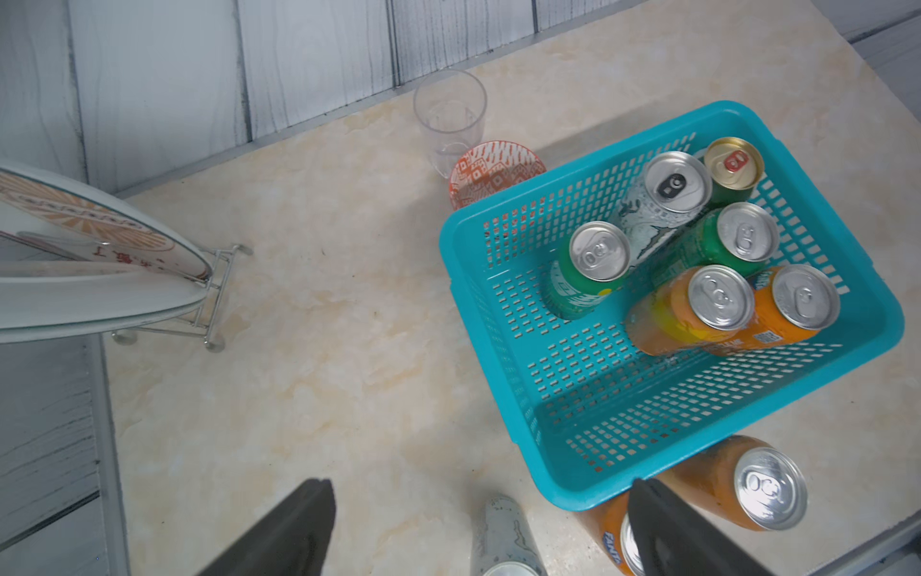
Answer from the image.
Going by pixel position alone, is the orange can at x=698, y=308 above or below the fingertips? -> above
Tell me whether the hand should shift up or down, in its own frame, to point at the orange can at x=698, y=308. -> down
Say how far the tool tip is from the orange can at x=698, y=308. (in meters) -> 0.256
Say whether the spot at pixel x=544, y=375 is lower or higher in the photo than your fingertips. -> higher
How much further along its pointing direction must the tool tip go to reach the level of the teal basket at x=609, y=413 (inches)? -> 7.8
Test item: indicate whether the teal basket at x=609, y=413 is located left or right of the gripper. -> right
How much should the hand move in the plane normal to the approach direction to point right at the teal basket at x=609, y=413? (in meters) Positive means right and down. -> [0.151, 0.170]
